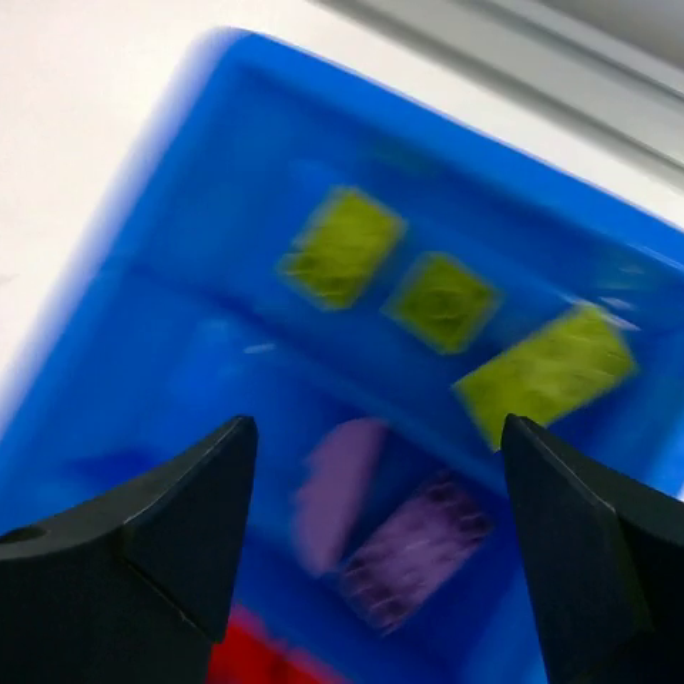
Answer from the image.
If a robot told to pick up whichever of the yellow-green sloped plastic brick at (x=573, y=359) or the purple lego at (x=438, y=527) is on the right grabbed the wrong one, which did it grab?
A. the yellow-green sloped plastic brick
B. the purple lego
B.
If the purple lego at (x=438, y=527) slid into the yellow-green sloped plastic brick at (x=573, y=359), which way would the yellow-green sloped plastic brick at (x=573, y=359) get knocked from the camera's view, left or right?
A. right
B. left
A.
